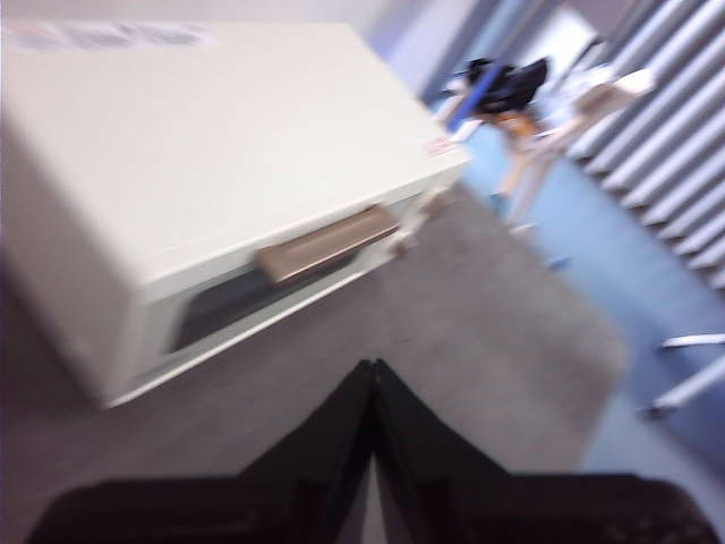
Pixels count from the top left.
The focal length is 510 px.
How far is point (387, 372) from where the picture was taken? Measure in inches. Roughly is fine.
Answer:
5 inches
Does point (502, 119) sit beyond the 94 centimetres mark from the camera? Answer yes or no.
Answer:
yes
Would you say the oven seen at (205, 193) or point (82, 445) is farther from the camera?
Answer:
point (82, 445)
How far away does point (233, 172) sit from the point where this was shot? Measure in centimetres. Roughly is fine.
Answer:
34 centimetres
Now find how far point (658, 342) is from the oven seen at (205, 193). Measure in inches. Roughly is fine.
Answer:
92 inches
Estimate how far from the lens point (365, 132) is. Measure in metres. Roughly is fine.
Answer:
0.45 metres
